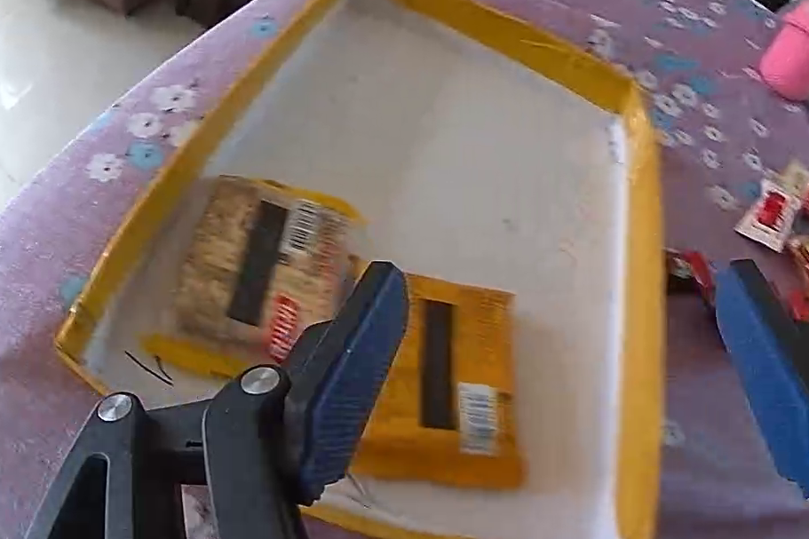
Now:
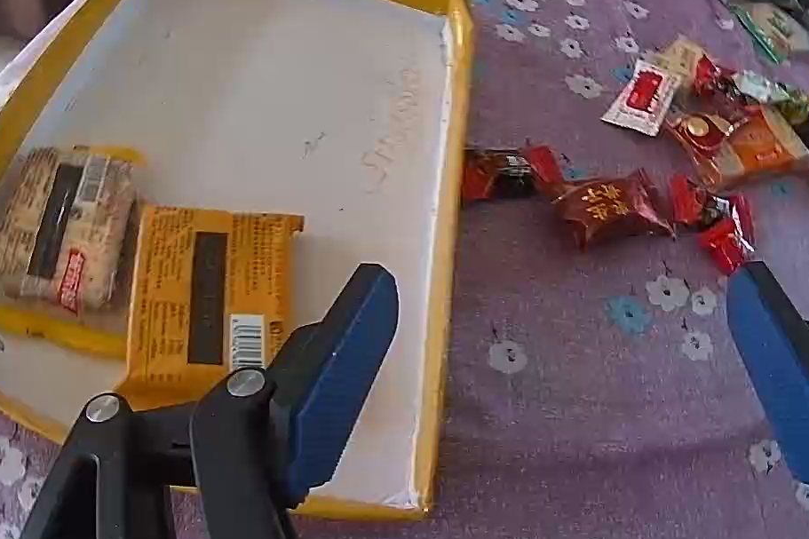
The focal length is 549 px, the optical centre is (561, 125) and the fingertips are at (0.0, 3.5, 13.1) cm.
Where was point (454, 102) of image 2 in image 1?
[635, 203]
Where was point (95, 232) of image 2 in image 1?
[308, 283]
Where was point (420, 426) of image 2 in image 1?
[617, 486]
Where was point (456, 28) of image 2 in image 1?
[636, 132]
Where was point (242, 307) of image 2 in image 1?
[471, 377]
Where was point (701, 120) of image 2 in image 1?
out of view
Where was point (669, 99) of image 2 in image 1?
[790, 220]
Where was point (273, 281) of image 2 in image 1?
[499, 355]
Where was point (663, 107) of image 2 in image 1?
[786, 227]
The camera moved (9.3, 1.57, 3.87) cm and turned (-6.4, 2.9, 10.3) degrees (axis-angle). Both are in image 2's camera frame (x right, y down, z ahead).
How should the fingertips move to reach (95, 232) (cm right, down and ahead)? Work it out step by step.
Match in image 1: (308, 283)
Lens distortion: too large to triangulate
Estimated depth ≈ 16.5 cm
Right of the camera ≈ -19.6 cm
Down from the camera ≈ 4.5 cm
From the fingertips = (right, down, depth) - fingertips = (-19.6, 4.5, 16.5) - (0.0, 3.5, 13.1) = (-19.6, 1.0, 3.4) cm
Between the fingers? no
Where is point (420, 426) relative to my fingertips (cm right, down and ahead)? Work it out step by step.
Match in image 1: (617, 486)
Lens distortion: too large to triangulate
Estimated depth ≈ 17.2 cm
Right of the camera ≈ -5.1 cm
Down from the camera ≈ 10.9 cm
From the fingertips = (right, down, depth) - fingertips = (-5.1, 10.9, 17.2) - (0.0, 3.5, 13.1) = (-5.1, 7.4, 4.1) cm
Between the fingers? no
